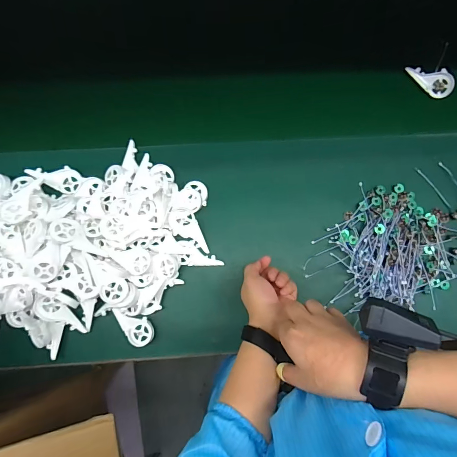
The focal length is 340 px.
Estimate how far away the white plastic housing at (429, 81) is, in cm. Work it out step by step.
Edges: (409, 76), (454, 77)
Real size ~ 8.8 cm
Apparent size = sqrt((454 - 409)**2 + (77 - 76)**2) = 45 px
Depth = focal length * real size / apparent size = 340 * 8.8 / 45 = 66.5 cm
